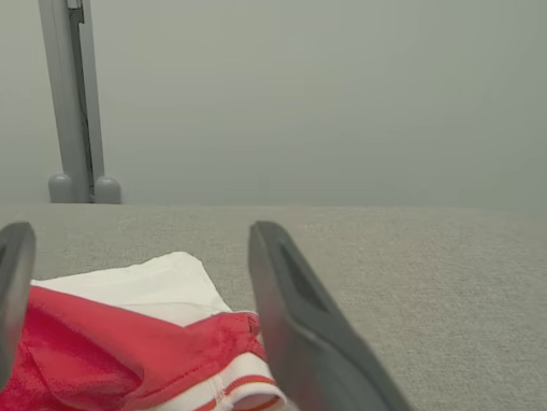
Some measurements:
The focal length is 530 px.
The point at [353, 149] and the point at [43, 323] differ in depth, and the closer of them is the point at [43, 323].
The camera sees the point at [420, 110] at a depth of 77 centimeters.
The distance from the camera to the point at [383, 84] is 75 centimeters.
